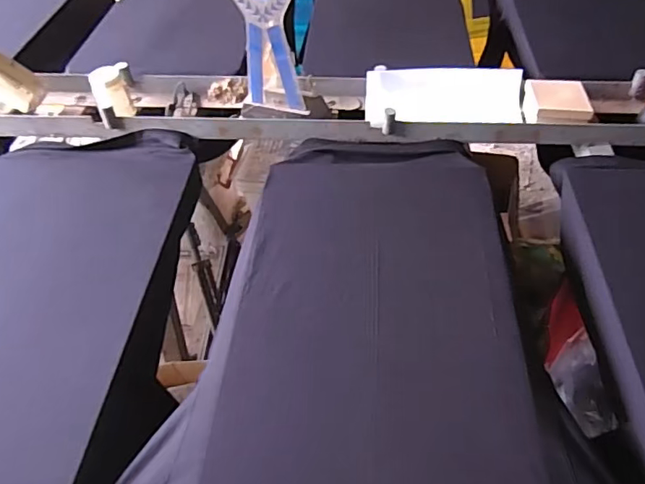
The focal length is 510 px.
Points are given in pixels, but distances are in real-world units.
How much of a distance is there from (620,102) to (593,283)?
543 millimetres

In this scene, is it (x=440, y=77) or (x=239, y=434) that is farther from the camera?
(x=440, y=77)

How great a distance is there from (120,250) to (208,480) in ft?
1.368

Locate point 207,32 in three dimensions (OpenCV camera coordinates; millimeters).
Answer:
(-321, -603, 1511)

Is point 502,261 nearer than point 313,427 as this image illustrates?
No

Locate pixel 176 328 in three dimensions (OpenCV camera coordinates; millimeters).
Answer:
(-388, 236, 1437)

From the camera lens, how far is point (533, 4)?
1.666 meters

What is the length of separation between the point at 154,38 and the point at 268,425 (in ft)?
3.779

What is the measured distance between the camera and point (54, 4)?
5.107ft

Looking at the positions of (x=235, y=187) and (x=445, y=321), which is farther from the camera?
(x=235, y=187)

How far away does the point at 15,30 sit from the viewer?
1.442 m

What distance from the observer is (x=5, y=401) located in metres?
0.751

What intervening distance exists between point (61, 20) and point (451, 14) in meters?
1.119

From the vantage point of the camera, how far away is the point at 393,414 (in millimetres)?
669

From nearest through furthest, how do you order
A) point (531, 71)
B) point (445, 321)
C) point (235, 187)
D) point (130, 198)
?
point (445, 321) → point (130, 198) → point (531, 71) → point (235, 187)

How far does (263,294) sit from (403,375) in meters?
0.241

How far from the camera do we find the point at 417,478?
2.019 feet

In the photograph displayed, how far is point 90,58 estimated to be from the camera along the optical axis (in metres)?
1.319

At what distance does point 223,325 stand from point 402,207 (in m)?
0.349

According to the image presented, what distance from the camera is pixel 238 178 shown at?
6.439ft

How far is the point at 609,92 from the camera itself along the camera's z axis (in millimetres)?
1108

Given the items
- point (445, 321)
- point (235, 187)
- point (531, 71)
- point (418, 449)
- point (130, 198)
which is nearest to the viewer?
point (418, 449)

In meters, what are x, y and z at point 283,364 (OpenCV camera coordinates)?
(-0.050, 0.168, 0.714)
